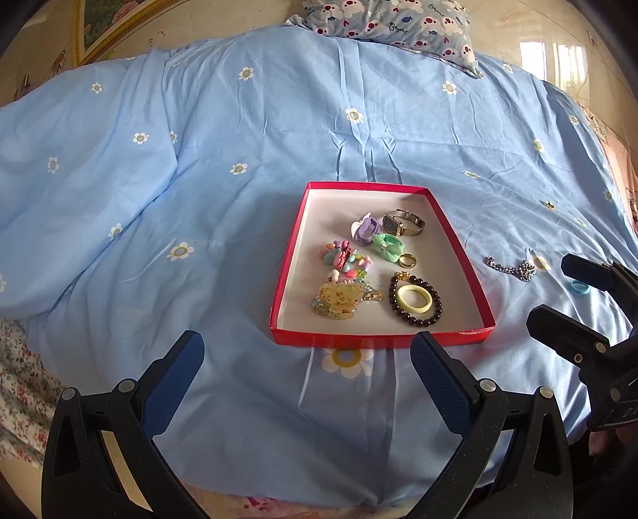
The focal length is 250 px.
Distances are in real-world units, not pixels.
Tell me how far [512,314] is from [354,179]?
1.378 ft

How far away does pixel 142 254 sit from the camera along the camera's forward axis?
1.260 ft

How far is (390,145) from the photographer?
549 mm

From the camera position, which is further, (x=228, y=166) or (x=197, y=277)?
(x=228, y=166)

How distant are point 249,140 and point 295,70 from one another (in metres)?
0.235

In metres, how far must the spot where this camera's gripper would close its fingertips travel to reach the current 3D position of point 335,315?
0.108

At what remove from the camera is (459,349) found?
7.47 inches

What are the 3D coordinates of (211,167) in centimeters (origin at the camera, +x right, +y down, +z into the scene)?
(-26.9, -26.8, 61.9)

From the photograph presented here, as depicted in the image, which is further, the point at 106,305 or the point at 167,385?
the point at 106,305

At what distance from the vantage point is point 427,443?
132 mm

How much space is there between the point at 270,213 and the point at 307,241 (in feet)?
0.426

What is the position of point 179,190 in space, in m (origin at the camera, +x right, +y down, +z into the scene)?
(-0.348, -0.196, 0.584)

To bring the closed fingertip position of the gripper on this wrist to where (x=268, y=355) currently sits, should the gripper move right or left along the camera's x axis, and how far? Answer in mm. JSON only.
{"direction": "left", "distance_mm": 38}

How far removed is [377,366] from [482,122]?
0.716 metres

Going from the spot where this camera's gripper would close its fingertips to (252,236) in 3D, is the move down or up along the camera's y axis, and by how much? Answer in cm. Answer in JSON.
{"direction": "up", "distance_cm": 7.6}

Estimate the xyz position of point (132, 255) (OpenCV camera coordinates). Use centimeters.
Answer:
(-33.5, -1.4, 38.7)

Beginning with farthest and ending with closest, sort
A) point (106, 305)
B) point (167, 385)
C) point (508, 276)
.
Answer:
point (106, 305), point (508, 276), point (167, 385)

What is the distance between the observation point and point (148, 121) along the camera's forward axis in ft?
1.832

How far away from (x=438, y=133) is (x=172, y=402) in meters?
0.725

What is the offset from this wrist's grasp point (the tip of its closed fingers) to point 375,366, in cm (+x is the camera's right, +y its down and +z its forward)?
(6.0, 5.6, 6.5)

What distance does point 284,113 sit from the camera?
0.561 m

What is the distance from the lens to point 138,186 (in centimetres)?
51.3

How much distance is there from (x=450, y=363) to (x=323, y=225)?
0.969 feet

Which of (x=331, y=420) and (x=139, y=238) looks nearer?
(x=331, y=420)

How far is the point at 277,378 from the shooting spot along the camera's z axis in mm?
208

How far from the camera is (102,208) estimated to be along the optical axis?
1.347ft

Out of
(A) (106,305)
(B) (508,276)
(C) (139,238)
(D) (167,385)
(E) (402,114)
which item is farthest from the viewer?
(E) (402,114)
